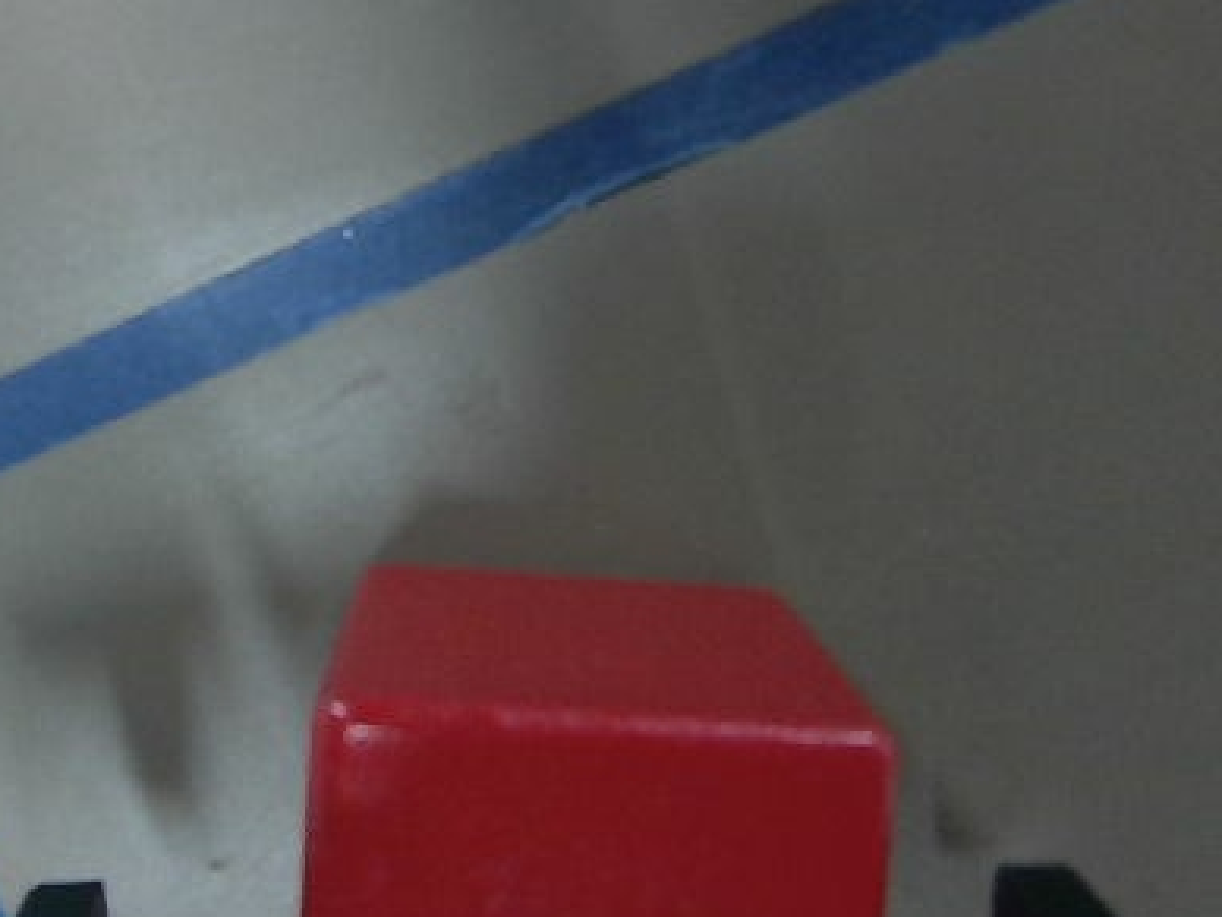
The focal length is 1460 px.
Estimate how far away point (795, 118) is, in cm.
16.3
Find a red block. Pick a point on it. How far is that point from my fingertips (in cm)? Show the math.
Where the fingertips would meet: pixel (540, 908), depth ~ 16.0 cm
Red block: pixel (606, 868), depth ~ 12.1 cm
Ahead = object depth - fingertip depth = 12.1 - 16.0 = -3.9 cm
Right of the fingertips ~ 0.2 cm
Down from the fingertips ~ -1.7 cm
Straight-line distance = sqrt(ahead**2 + right**2 + down**2) = sqrt((-3.9)**2 + 0.2**2 + (-1.7)**2) = 4.3 cm
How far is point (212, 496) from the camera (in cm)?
17.1
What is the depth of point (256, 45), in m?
0.165
